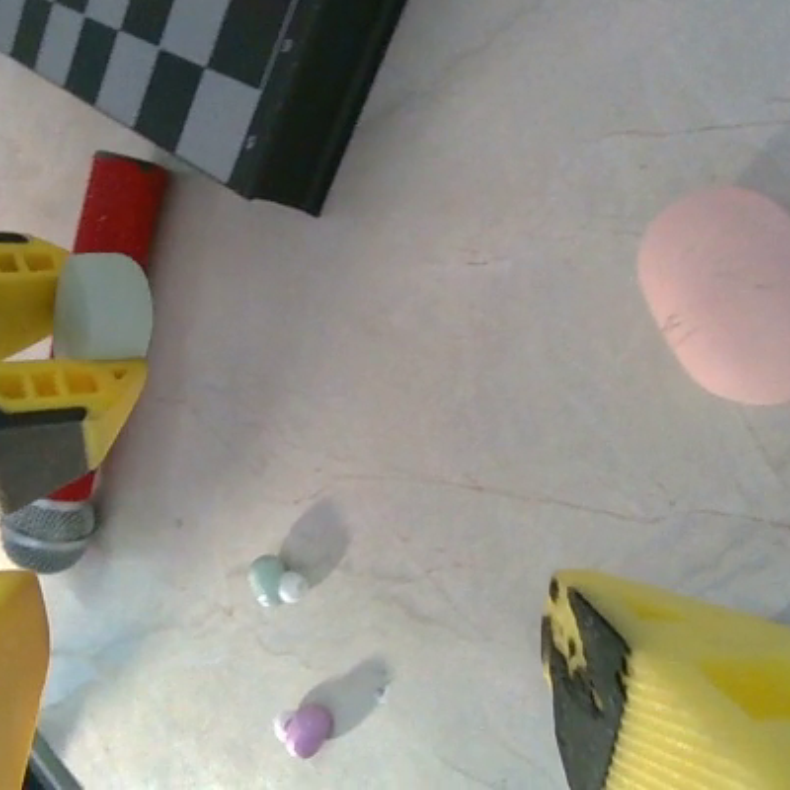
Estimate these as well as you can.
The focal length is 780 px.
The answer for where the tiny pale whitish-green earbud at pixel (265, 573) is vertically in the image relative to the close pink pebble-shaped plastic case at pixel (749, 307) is down.
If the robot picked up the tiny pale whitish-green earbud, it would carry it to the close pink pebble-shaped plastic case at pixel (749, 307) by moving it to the right in the frame.
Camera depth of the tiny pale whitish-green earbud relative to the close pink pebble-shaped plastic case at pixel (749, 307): farther.
